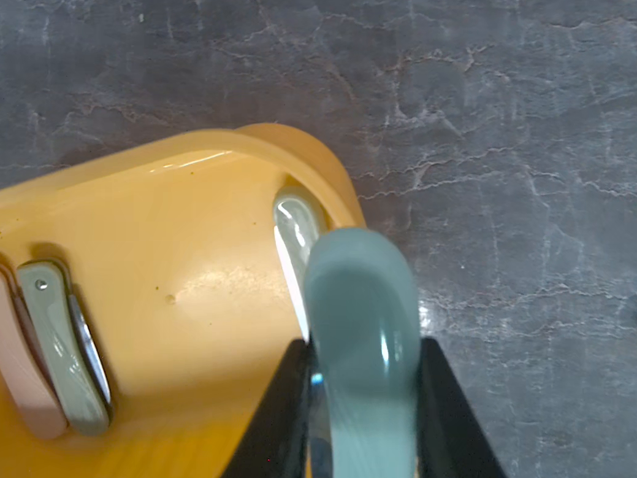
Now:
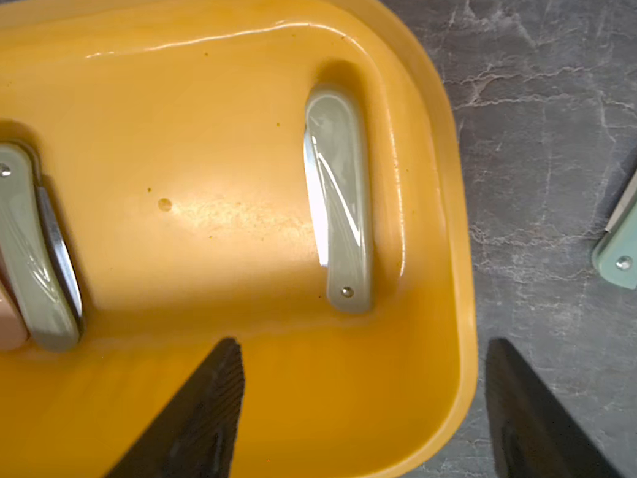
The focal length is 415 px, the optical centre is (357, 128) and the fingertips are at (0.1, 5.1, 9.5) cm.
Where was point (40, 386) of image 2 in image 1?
[80, 468]
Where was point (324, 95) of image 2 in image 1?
[287, 198]
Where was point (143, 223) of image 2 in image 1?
[154, 316]
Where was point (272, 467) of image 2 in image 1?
out of view
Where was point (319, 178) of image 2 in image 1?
[292, 267]
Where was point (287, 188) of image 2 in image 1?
[268, 276]
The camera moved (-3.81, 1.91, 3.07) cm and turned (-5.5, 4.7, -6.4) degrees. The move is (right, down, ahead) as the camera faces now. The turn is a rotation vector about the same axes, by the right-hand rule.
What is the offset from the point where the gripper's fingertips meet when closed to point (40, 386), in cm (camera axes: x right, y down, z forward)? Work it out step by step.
In image 1: (80, 468)
Lens distortion: small
Corrected for the turn = (80, 468) rotated by (5.5, -4.7, 6.4) degrees = (15, 391)
Disparity in x = 15 − 40 = -25 px
Pixels from centre = 15 − 357 = -342 px
Depth = (focal length × move right − pixels from centre × move ahead) ÷ disparity = (415 × (-3.81) − (-342) × 3.07) ÷ (-25) = (-1581.15 − (-1049.94)) ÷ (-25) = -531.21 ÷ (-25) = 21.2 cm
Right of the camera ≈ -16.3 cm
Down from the camera ≈ 12.4 cm
From the fingertips = (right, down, depth) − fingertips = (-16.3, 12.4, 21.2) − (0.1, 5.1, 9.5) = (-16.4, 7.3, 11.7) cm
Between the fingers? no
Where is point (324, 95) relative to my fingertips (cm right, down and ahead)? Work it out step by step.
In image 1: (287, 198)
Lens distortion: small
Corrected for the turn = (287, 198) rotated by (5.5, -4.7, 6.4) degrees = (247, 148)
Disparity in x = 247 − 324 = -77 px
Pixels from centre = 247 − 357 = -110 px
Depth = (focal length × move right − pixels from centre × move ahead) ÷ disparity = (415 × (-3.81) − (-110) × 3.07) ÷ (-77) = (-1581.15 − (-337.7)) ÷ (-77) = -1243.45 ÷ (-77) = 16.1 cm
Right of the camera = (x − centre x) × depth ÷ focal length = (324 − 357) × 16.1 ÷ 415 = -1.3 cm
Down from the camera = (y − centre y) × depth ÷ focal length = (95 − 128) × 16.1 ÷ 415 = -1.3 cm
From the fingertips = (right, down, depth) − fingertips = (-1.3, -1.3, 16.1) − (0.1, 5.1, 9.5) = (-1.4, -6.4, 6.6) cm
Between the fingers? no
